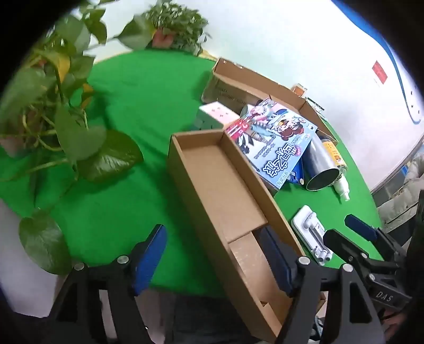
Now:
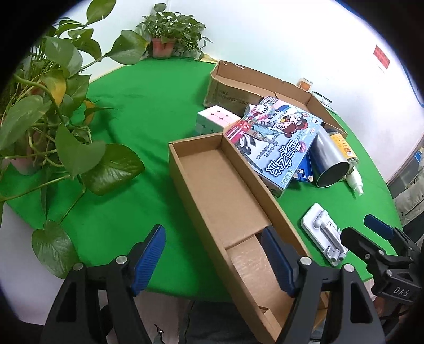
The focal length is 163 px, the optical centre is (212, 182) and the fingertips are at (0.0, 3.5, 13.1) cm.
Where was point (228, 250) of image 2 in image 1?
[229, 246]
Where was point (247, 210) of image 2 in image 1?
[246, 208]
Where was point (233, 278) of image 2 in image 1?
[235, 273]
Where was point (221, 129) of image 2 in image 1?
[222, 126]
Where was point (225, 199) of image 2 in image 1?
[226, 193]
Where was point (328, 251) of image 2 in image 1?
[316, 251]
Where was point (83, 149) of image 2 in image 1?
[83, 133]
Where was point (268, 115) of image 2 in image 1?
[267, 117]
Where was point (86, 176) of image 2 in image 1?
[83, 162]
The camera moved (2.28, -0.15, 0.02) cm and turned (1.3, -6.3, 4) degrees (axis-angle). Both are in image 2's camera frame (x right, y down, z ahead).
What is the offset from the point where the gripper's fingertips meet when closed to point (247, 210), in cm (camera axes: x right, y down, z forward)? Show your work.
Same point in image 1: (246, 208)
Lens distortion: small
Without the rotation = (246, 208) rotated by (-1.3, 6.3, -4) degrees = (267, 209)
Disparity in x = 267 − 247 = 20 px
Pixels from centre = 267 − 212 = 55 px
Depth = (focal length × move right − pixels from centre × move ahead) ÷ disparity = (163 × 2.28 − 55 × 0.02) ÷ 20 = (371.64 − 1.1) ÷ 20 = 370.54 ÷ 20 = 18.5 cm
Right of the camera = (x − centre x) × depth ÷ focal length = (247 − 212) × 18.5 ÷ 163 = 4.0 cm
Down from the camera = (y − centre y) × depth ÷ focal length = (210 − 182) × 18.5 ÷ 163 = 3.2 cm
From the fingertips = (right, down, depth) − fingertips = (4.0, 3.2, 18.5) − (0.0, 3.5, 13.1) = (4.0, -0.3, 5.4) cm
Between the fingers? no
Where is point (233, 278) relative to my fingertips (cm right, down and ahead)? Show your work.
Same point in image 1: (235, 273)
Lens distortion: large, but it has little effect on this depth
Without the rotation = (235, 273) rotated by (-1.3, 6.3, -4) degrees = (261, 278)
Disparity in x = 261 − 233 = 28 px
Pixels from centre = 261 − 212 = 49 px
Depth = (focal length × move right − pixels from centre × move ahead) ÷ disparity = (163 × 2.28 − 49 × 0.02) ÷ 28 = (371.64 − 0.98) ÷ 28 = 370.66 ÷ 28 = 13.2 cm
Right of the camera ≈ 1.9 cm
Down from the camera ≈ 9.0 cm
From the fingertips = (right, down, depth) − fingertips = (1.9, 9.0, 13.2) − (0.0, 3.5, 13.1) = (1.9, 5.5, 0.1) cm
Between the fingers? no
